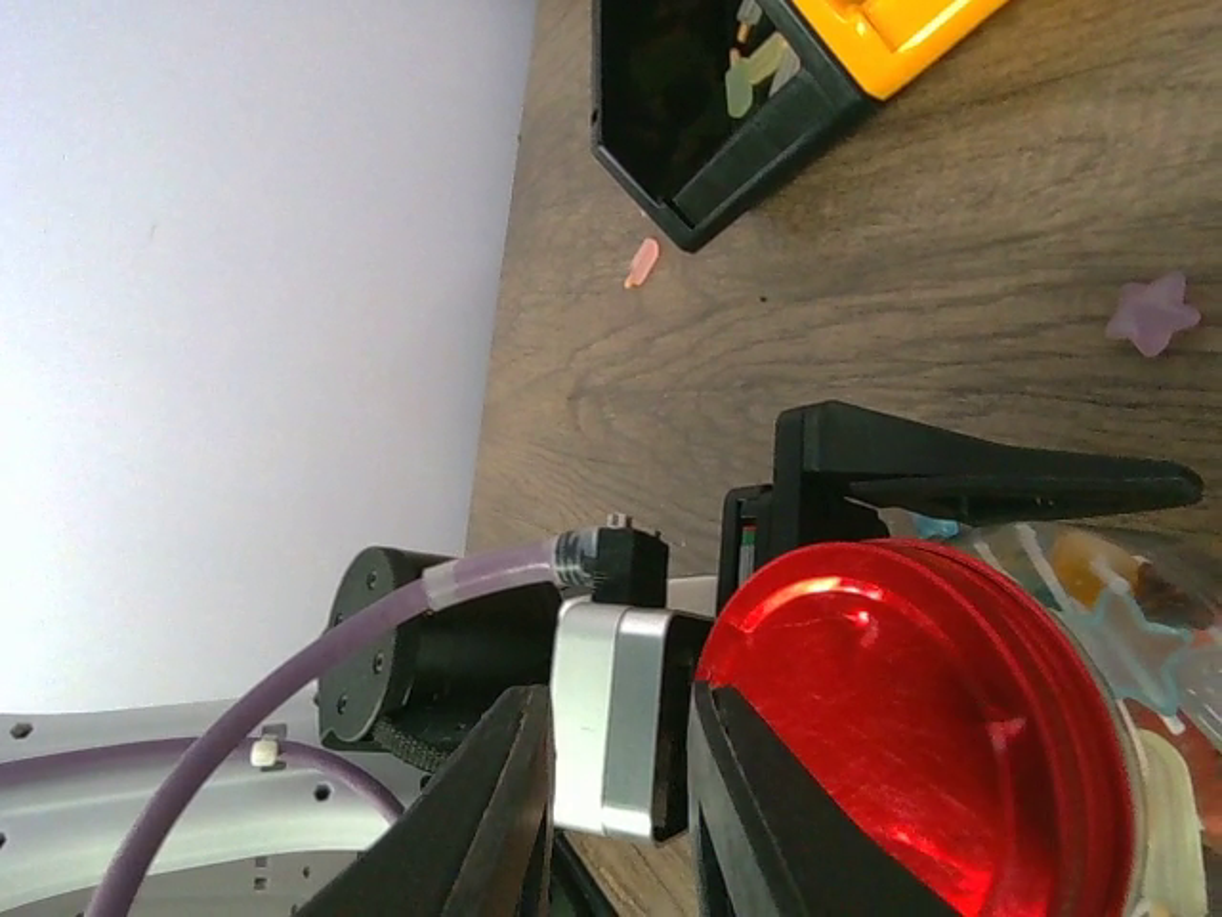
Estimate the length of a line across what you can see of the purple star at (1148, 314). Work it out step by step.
Physical size ≈ 1.9 cm
Endpoints: (1136, 283), (1163, 350)
Apparent size = √((1163 − 1136)² + (350 − 283)²) = 72 px
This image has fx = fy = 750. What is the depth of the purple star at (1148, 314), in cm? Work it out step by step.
Depth = focal length × physical size / apparent size = 750 × 1.9 / 72 = 19.8 cm
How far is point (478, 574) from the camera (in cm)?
17.9
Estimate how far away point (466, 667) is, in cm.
21.2
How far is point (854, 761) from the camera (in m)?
0.10
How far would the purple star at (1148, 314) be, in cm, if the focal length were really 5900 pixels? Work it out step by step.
Depth = focal length × physical size / apparent size = 5900 × 1.9 / 72 = 155.7 cm
